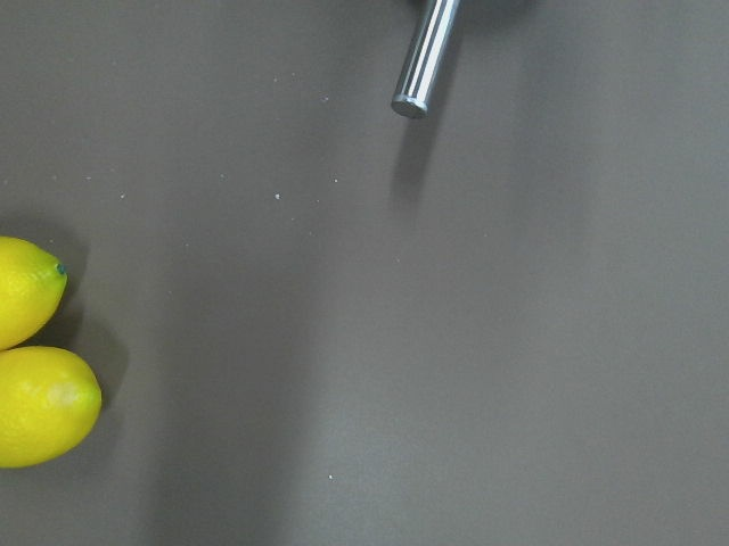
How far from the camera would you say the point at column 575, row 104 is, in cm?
31.1 cm
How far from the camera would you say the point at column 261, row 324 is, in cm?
32.5 cm
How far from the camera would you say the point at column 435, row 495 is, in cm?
32.2 cm
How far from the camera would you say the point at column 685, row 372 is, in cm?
31.1 cm
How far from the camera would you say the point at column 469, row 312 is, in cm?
31.8 cm
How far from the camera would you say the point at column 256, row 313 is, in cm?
32.5 cm
